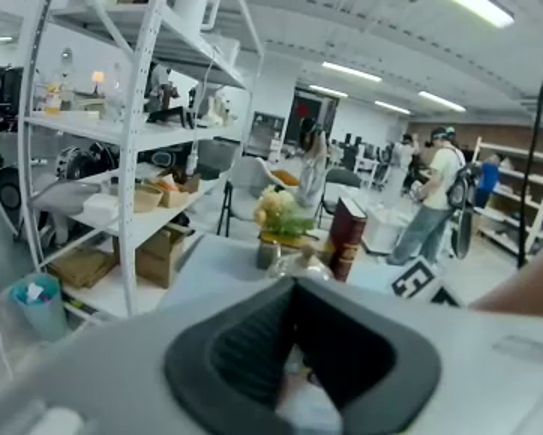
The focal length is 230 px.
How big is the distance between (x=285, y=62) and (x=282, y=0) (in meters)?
2.176

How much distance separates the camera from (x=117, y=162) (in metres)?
1.685

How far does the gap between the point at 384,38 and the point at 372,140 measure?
231.1cm

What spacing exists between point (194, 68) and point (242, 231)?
151.9cm

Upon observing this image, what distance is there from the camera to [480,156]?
347.0 cm

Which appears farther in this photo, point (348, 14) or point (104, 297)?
point (348, 14)

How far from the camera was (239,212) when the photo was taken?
1711 mm

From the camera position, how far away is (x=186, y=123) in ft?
3.332

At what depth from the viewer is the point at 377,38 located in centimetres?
232.5

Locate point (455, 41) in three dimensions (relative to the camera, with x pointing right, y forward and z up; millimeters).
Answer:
(2438, 1831, 2206)

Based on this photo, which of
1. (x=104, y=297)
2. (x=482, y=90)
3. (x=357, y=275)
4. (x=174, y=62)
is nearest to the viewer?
(x=357, y=275)

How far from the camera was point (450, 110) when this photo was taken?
12.047 ft

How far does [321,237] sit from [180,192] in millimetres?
747

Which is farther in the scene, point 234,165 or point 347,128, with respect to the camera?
point 347,128

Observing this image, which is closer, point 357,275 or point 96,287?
point 357,275

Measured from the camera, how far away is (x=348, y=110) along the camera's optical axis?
413.0cm

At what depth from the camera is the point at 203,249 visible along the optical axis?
683 mm

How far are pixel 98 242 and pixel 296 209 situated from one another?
55.61 inches

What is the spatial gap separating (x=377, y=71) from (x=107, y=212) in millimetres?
4831

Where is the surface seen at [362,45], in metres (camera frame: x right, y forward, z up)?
(1.551, 2.960, 2.891)

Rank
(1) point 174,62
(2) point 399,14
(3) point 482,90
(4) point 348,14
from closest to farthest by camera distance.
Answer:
1. (1) point 174,62
2. (2) point 399,14
3. (4) point 348,14
4. (3) point 482,90

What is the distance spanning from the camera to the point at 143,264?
1.203 meters

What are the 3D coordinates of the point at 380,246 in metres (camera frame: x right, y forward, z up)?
(1.175, 2.349, -0.353)
